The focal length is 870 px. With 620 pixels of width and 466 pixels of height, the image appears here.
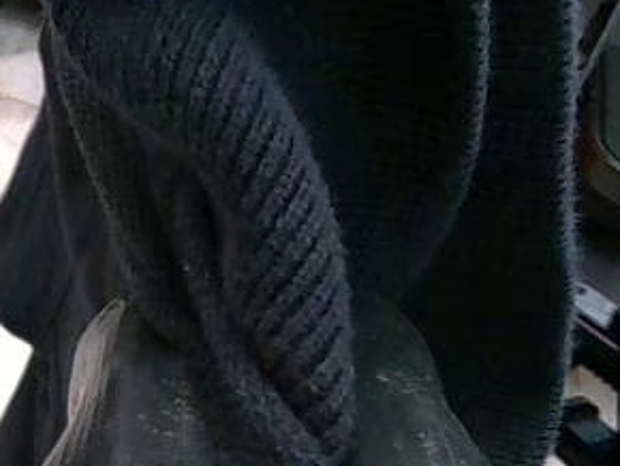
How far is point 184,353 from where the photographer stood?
0.217 ft

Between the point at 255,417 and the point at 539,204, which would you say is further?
the point at 539,204

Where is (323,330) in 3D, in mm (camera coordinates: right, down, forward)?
(1, 7, 63)

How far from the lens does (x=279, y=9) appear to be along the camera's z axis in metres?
0.07

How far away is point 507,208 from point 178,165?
4.3 centimetres

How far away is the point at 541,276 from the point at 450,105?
0.03m

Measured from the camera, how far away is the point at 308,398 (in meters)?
0.06

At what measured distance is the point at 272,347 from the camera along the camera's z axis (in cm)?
6.1

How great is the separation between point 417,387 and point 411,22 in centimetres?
3.0

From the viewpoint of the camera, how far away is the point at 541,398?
107mm

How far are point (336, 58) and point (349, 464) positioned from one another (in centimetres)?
3.4

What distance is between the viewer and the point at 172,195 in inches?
2.60

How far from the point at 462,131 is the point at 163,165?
1.09 inches

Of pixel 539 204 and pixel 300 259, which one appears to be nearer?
pixel 300 259

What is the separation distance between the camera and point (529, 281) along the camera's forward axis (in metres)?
0.10

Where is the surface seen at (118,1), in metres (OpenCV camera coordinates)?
(-0.014, -0.017, 0.064)

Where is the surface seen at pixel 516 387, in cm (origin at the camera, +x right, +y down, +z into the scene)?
(2.4, 1.9, 10.7)

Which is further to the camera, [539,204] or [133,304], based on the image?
[539,204]

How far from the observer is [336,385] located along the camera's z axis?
0.204 ft

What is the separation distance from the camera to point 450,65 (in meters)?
0.07
